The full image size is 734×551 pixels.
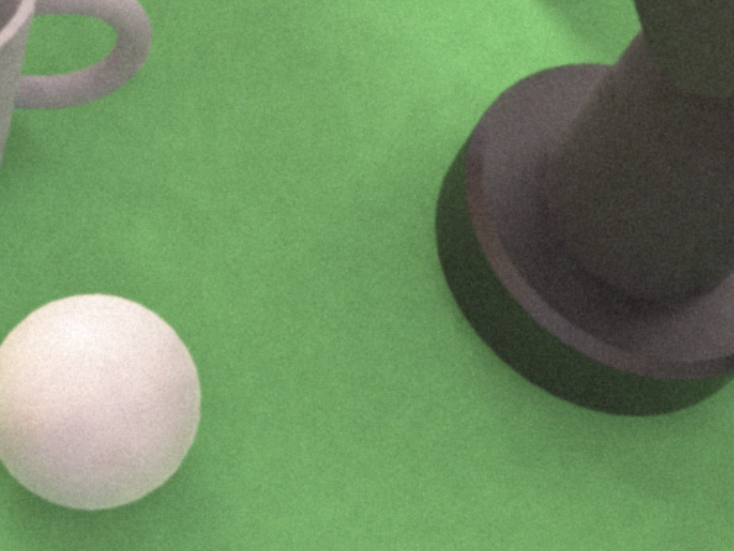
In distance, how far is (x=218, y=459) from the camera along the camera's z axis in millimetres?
453

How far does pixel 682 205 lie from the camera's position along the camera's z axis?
17.51 inches

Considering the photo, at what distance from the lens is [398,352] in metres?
0.49

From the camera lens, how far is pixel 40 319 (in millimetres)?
405

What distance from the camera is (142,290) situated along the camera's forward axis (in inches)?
18.57

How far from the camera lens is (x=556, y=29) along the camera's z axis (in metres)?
0.57

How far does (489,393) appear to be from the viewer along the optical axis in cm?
49.2

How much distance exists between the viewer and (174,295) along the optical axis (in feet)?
1.55

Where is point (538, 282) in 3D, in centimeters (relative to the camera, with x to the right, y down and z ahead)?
(5.1, 0.2, 47.4)

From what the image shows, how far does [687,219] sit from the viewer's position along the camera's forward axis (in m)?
0.45
